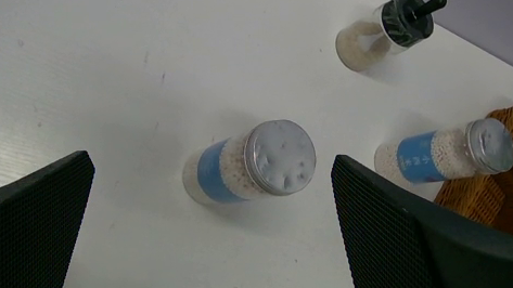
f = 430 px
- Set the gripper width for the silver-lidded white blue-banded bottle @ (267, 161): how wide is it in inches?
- About 2.2 inches
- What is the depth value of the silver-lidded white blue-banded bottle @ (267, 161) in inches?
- About 12.2 inches
